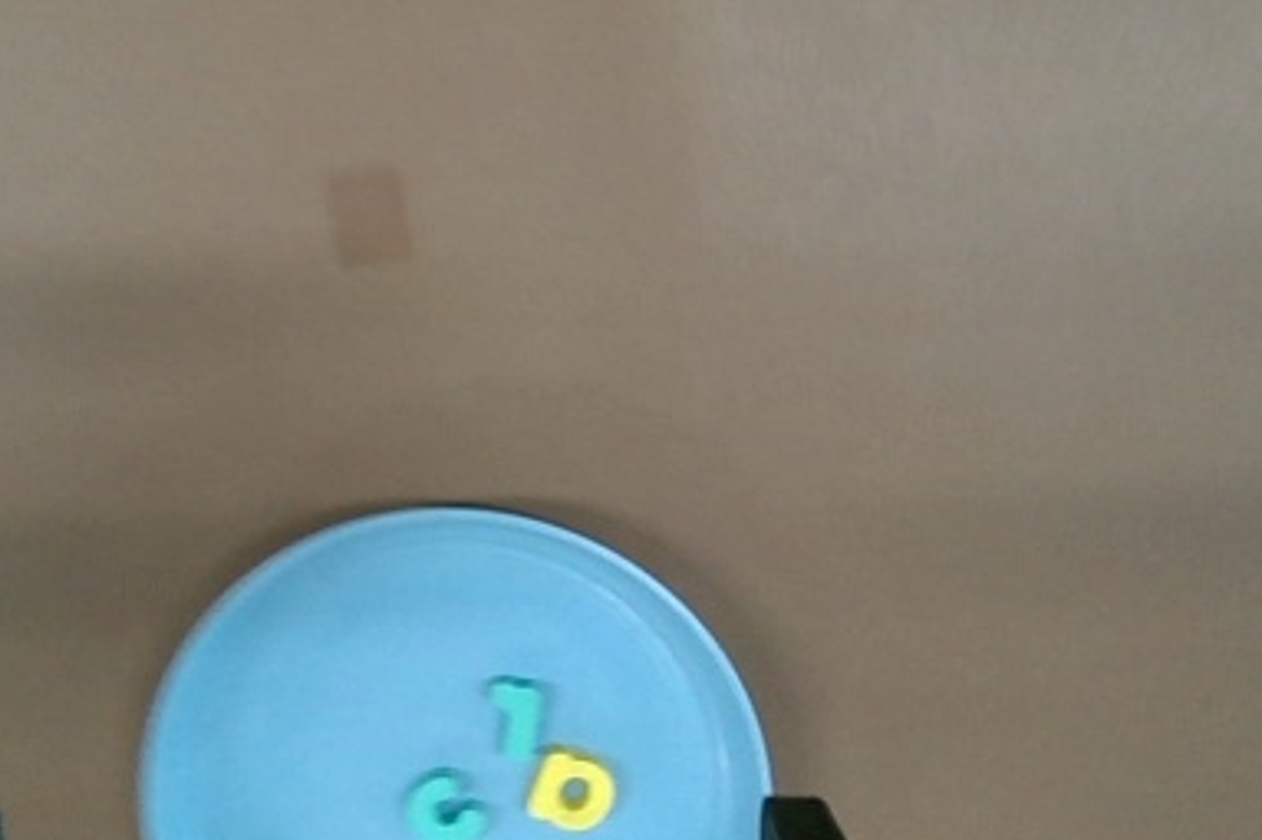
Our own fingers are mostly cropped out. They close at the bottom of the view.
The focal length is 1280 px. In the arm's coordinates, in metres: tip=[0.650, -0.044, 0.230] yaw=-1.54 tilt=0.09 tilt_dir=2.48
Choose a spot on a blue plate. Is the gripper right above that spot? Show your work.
Blue plate: pixel (456, 765)
Spot straight below the gripper: (482, 426)
Error right in the image ≈ -0.010 m
Error up in the image ≈ -0.113 m
Image right, in the arm's axes = (cos(yaw), sin(yaw)) = (cos(-1.54), sin(-1.54)) = (0.031, -1.000)
Image up, in the arm's axes = (-sin(yaw), cos(yaw)) = (1.000, 0.031)
Move = error right × image right + error up × image up = -0.010 × (0.031, -1.000) + (-0.113) × (1.000, 0.031) = (-0.113, 0.006) m
Goal = tip + move = (0.650, -0.044) + (-0.113, 0.006) = (0.537, -0.038) m
Distance to move = √((-0.113)² + 0.006²) = 0.113 m
Lined up (within 0.02 m)? 0.113 ≥ 0.02, so no
